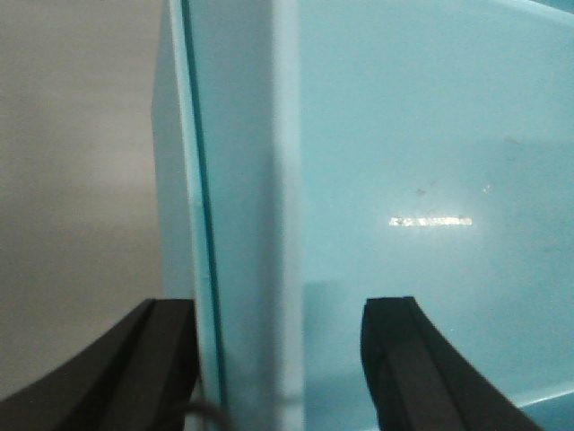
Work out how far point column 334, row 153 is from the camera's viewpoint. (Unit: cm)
The depth is 17.3 cm.

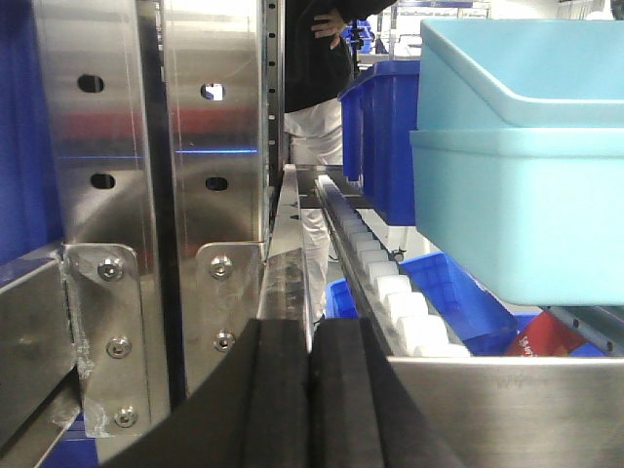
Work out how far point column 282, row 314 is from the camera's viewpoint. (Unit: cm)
The depth is 21.4 cm.

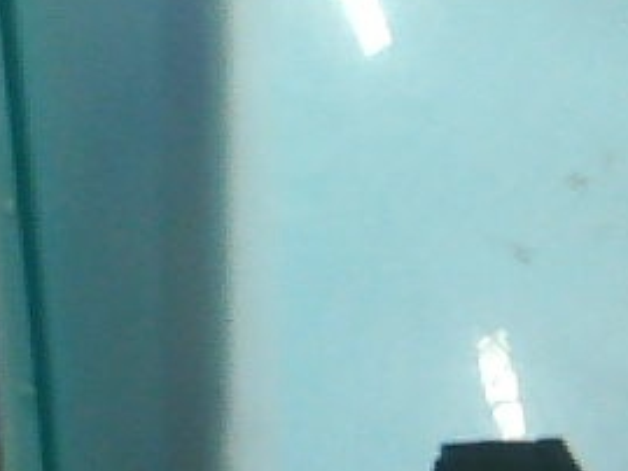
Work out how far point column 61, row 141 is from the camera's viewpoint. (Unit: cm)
The depth is 10.9 cm.

